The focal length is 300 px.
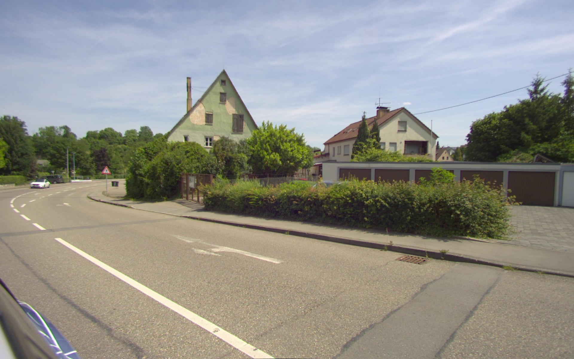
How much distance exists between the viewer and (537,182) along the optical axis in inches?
704

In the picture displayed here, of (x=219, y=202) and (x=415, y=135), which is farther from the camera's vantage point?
(x=415, y=135)

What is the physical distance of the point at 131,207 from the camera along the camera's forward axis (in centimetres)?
1838

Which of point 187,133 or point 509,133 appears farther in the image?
point 187,133

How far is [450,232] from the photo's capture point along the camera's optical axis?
269 inches

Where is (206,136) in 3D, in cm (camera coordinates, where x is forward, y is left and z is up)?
(3123, 793, 431)

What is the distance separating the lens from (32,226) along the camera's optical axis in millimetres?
10256

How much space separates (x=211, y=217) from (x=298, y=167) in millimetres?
17715

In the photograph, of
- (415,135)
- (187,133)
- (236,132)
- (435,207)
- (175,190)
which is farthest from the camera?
(415,135)

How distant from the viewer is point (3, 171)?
167ft

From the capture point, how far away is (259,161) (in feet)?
85.5

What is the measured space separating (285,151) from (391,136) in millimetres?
16827

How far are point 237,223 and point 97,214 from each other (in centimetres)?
887

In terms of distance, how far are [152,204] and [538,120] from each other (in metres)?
29.6

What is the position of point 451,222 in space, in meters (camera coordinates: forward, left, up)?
(7.33, -4.15, -1.04)

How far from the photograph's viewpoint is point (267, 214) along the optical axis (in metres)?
11.2

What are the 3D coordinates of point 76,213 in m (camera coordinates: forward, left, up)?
(15.41, 10.62, -1.74)

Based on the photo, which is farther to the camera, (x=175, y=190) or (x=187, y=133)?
(x=187, y=133)

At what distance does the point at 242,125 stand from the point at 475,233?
28259mm

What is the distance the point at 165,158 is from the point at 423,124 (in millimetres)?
30531

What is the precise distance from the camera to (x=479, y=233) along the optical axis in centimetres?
673

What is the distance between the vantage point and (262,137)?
26010 mm

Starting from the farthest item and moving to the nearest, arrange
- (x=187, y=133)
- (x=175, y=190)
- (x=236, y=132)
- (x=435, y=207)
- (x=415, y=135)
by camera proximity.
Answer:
(x=415, y=135)
(x=236, y=132)
(x=187, y=133)
(x=175, y=190)
(x=435, y=207)
